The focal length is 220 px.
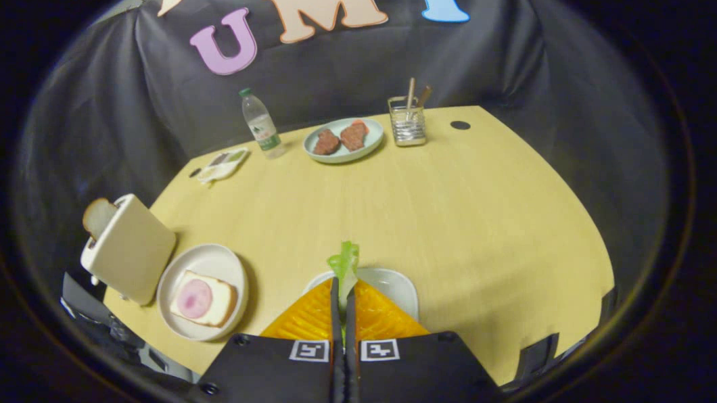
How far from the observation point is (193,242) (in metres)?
0.385

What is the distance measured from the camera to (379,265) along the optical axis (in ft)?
0.989

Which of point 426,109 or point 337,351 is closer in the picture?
point 337,351

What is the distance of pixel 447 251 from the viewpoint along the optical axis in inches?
11.72

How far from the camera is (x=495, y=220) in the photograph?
31.8cm

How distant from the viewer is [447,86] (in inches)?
25.93

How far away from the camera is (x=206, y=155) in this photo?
2.735 ft

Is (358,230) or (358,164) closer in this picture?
(358,230)

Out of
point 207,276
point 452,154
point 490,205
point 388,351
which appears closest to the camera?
point 388,351

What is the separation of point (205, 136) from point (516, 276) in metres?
1.176

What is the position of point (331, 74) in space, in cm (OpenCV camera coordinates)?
(-9.0, -52.3, 67.2)

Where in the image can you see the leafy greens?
(344,261)

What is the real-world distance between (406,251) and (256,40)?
91.3 centimetres

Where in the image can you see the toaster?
(131,255)

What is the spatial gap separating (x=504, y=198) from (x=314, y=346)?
0.406 metres

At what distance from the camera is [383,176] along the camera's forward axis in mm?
453

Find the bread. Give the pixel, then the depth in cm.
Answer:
(204, 300), 24.5 cm

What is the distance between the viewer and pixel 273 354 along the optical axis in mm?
57

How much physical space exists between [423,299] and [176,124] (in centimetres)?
119.3

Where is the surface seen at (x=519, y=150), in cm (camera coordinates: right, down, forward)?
(40.8, -14.2, 43.8)
